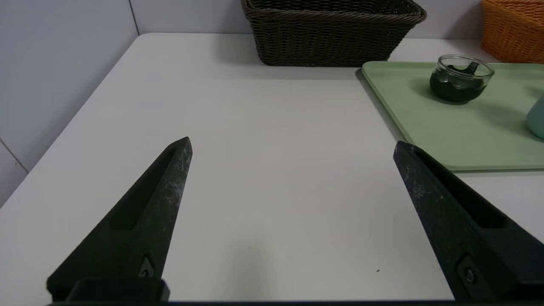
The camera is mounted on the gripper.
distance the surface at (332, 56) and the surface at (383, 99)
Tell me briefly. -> 13.6 cm
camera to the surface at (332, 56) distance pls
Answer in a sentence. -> That's 48.1 cm.
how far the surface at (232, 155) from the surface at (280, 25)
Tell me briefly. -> About 22.8 cm, straight-line.
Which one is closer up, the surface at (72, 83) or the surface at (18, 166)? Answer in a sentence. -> The surface at (18, 166) is nearer the lens.
